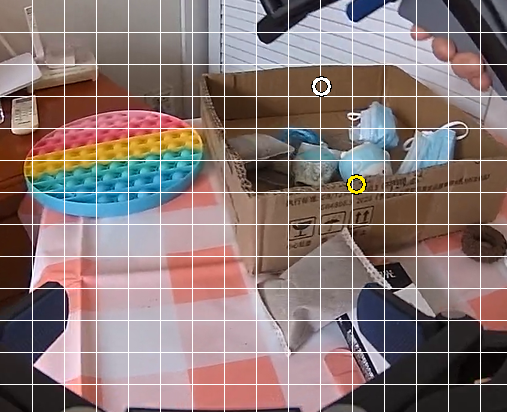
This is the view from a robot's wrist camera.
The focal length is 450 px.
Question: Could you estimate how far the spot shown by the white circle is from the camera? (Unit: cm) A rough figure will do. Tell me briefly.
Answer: Looks like 54 centimeters.

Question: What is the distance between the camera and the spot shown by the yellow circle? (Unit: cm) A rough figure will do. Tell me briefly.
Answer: 32 centimeters or so.

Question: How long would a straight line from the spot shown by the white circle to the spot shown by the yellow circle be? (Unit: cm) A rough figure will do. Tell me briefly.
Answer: Estimated: 26 centimeters.

